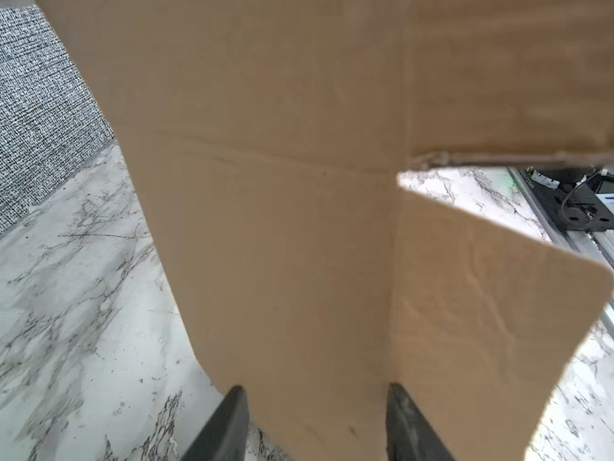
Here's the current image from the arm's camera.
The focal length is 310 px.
delta to the tan corrugated-cardboard paper box at x=289, y=71 (gripper frame)	0 centimeters left, 8 centimeters up and 2 centimeters forward
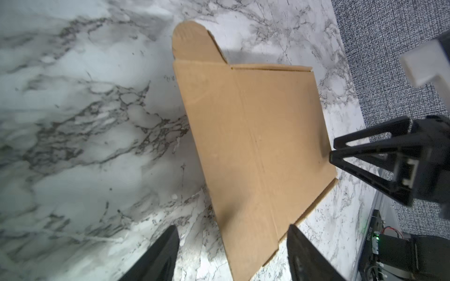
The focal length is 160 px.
delta to the cardboard at x=253, y=107 (gripper frame)	2 centimeters right, 5 centimeters up and 7 centimeters forward
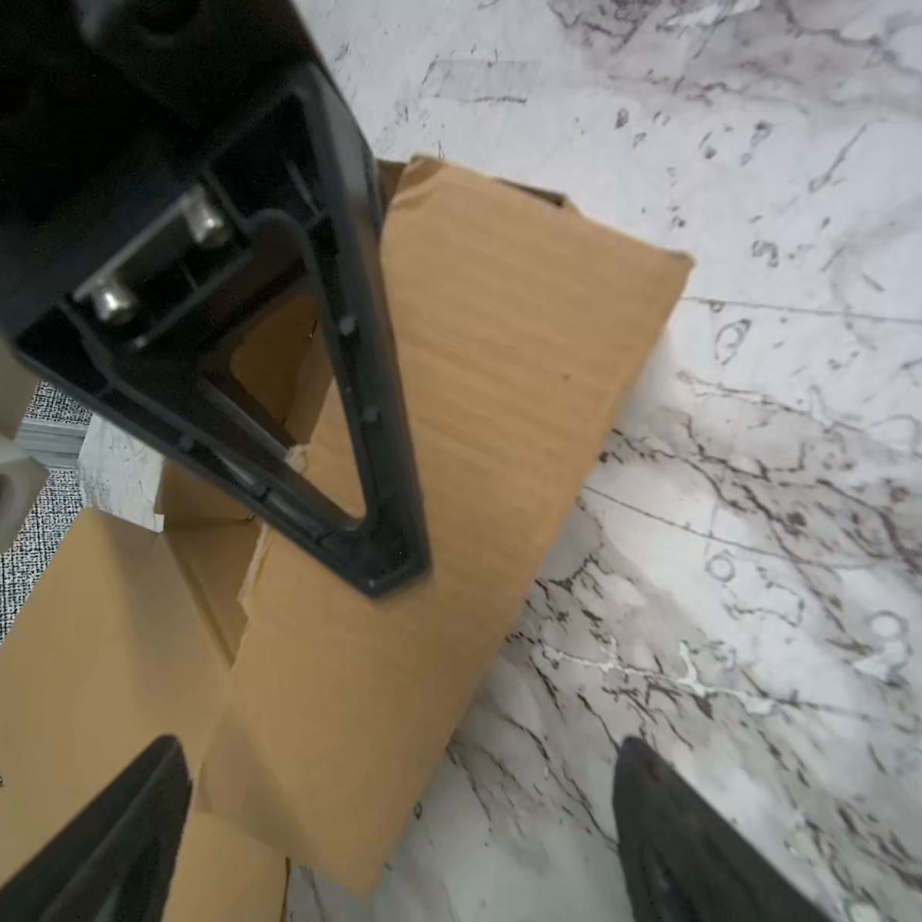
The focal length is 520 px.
delta to the box at x=552, y=318 (gripper frame)	2 centimeters right, 7 centimeters up and 2 centimeters forward
